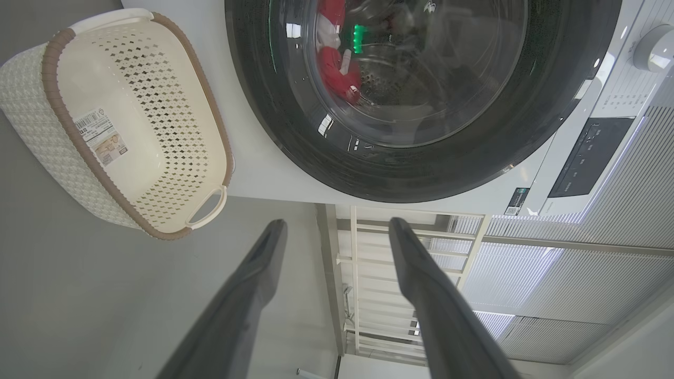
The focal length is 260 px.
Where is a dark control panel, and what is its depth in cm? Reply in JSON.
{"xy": [590, 156], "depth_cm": 40.7}
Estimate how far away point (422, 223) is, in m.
1.764
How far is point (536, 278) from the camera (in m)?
1.811
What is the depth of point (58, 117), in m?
0.238
